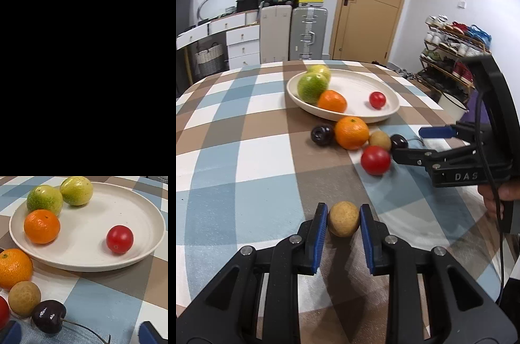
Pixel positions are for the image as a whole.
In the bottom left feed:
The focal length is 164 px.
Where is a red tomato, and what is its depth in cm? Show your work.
Pixel: (119, 239)
Edges: (109, 229), (129, 249)
Apparent size = √((129 − 109)² + (249 − 229)²) = 28 px
Actual size ≈ 2.8 cm
Depth = focal length × actual size / apparent size = 164 × 2.8 / 28 = 16.4 cm
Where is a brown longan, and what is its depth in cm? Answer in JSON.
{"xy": [24, 299], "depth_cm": 12.2}
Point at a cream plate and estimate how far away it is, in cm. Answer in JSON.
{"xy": [151, 213], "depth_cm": 19.9}
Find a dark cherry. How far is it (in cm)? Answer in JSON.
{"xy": [49, 315], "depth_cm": 11.6}
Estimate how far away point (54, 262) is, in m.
0.136
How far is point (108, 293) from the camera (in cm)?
14.9
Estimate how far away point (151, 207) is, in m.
0.200
